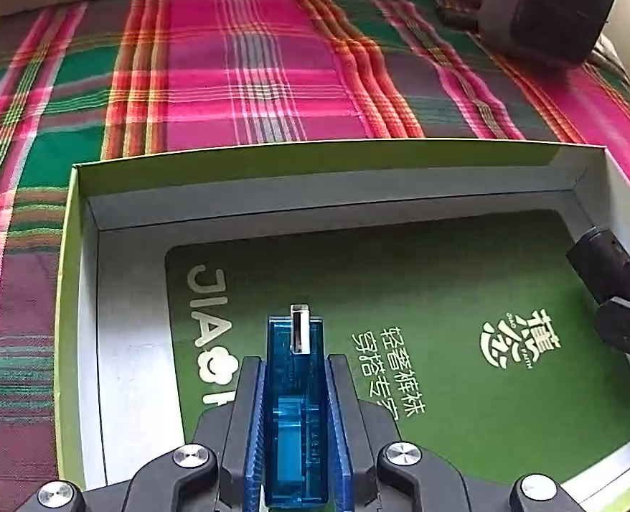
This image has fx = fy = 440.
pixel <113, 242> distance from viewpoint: 15.1 centimeters
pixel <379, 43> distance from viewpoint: 27.7 centimeters
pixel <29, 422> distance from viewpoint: 11.1 centimeters
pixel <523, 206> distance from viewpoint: 20.1 centimeters
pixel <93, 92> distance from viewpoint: 19.9 centimeters
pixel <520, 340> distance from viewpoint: 16.0 centimeters
